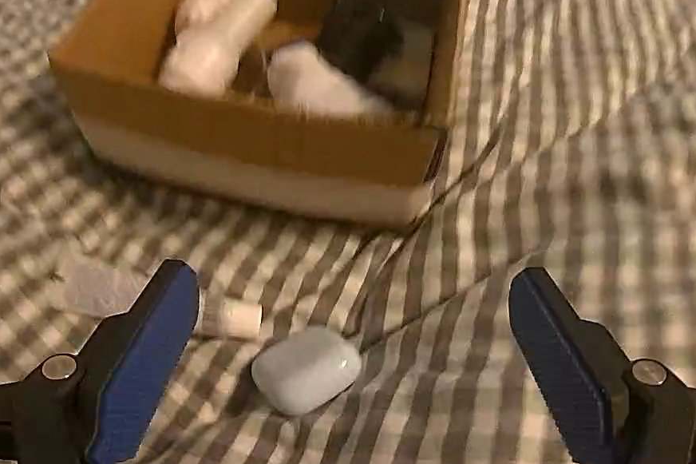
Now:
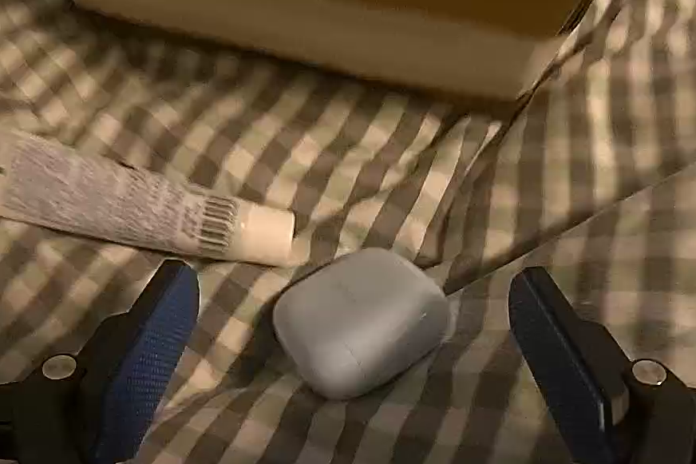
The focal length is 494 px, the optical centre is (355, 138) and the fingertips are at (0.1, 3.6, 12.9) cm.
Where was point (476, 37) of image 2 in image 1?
[371, 190]
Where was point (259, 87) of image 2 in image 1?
[234, 223]
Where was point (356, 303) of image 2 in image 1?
[304, 358]
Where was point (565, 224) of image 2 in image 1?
[436, 304]
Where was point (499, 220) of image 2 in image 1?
[393, 304]
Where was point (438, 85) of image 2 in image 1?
[354, 218]
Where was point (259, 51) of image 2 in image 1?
[232, 197]
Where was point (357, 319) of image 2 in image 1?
[305, 367]
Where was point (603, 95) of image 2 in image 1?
[469, 216]
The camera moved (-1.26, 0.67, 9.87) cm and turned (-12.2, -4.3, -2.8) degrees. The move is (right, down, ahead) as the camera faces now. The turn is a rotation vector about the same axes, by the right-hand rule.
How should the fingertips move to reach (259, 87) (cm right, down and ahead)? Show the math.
In image 1: (234, 223)
Lens distortion: too large to triangulate
Depth: about 20.1 cm
Right of the camera = (x - centre x) * depth / focal length = (259 - 355) * 20.1 / 494 = -3.9 cm
Down from the camera = (y - centre y) * depth / focal length = (87 - 138) * 20.1 / 494 = -2.1 cm
Offset = (right, down, depth) - fingertips = (-3.9, -2.1, 20.1) - (0.1, 3.6, 12.9) = (-4.0, -5.7, 7.2) cm
Between the fingers? no
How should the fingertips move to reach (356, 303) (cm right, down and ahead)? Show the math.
In image 1: (304, 358)
Lens distortion: too large to triangulate
Depth: about 13.7 cm
Right of the camera: about 0.0 cm
Down from the camera: about 4.8 cm
Offset = (right, down, depth) - fingertips = (0.0, 4.8, 13.7) - (0.1, 3.6, 12.9) = (-0.1, 1.2, 0.8) cm
Between the fingers? maybe
